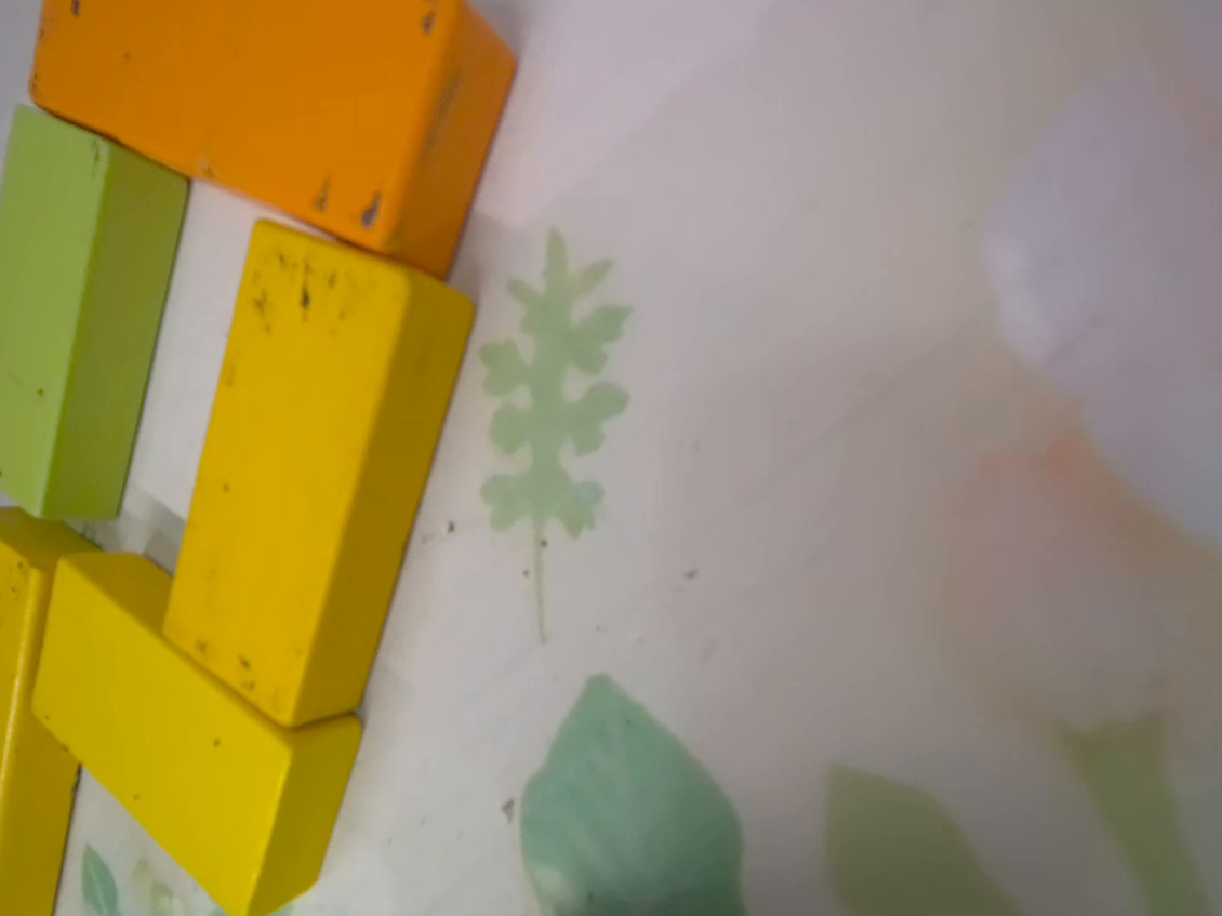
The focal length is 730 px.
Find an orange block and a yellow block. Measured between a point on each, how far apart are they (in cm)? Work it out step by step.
Orange block: pixel (305, 82), depth: about 9.3 cm
Yellow block: pixel (348, 334), depth: about 9.2 cm
Gap across the image: about 3.1 cm
Depth gap = 9.3 - 9.2 = 0.1 cm
Distance = sqrt(gap across the image^2 + depth gap^2) = sqrt(3.1^2 + 0.1^2) = 3.1 cm
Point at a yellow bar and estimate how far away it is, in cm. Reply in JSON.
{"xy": [2, 771], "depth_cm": 14.0}
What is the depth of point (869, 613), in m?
0.08
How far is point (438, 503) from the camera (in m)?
0.10
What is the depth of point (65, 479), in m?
0.13
